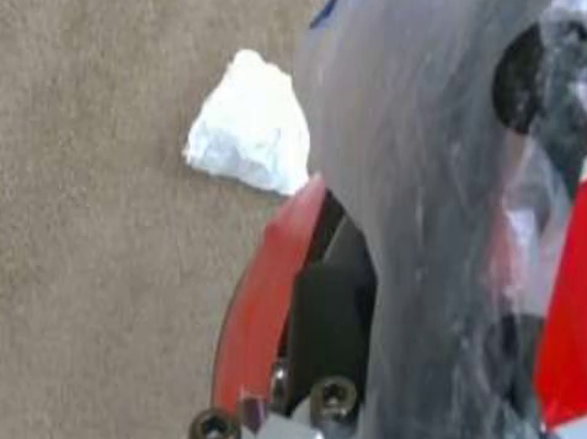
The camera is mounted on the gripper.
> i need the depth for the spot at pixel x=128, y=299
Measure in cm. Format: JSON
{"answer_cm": 45}
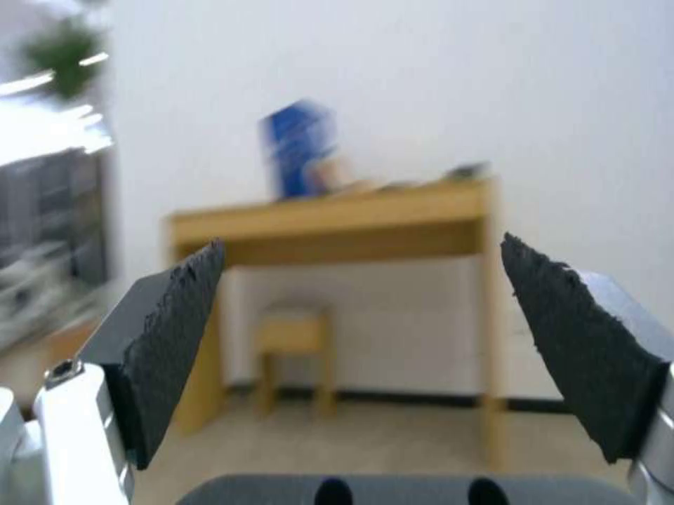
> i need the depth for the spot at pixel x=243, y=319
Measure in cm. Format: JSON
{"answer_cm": 204}
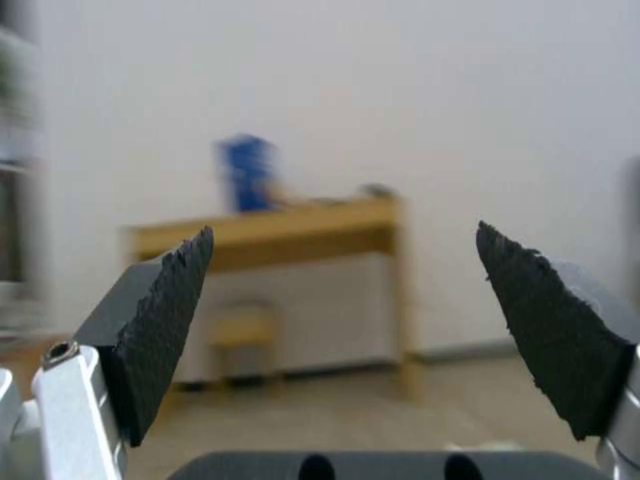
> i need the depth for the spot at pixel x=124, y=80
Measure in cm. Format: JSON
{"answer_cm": 209}
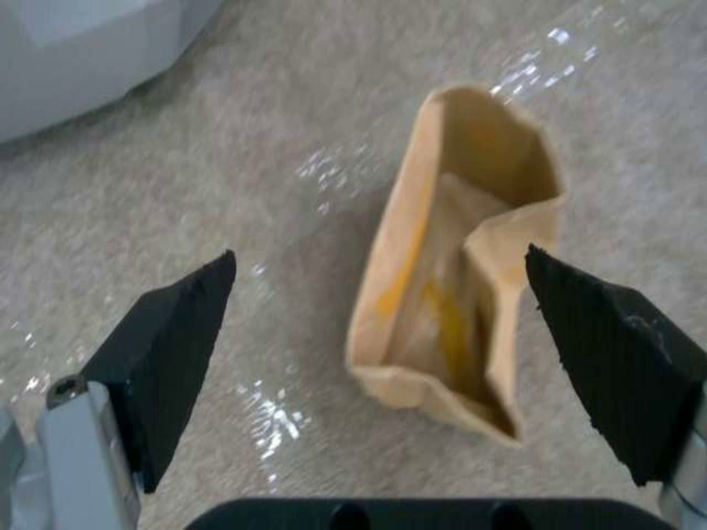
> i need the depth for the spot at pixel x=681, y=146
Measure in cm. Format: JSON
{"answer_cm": 31}
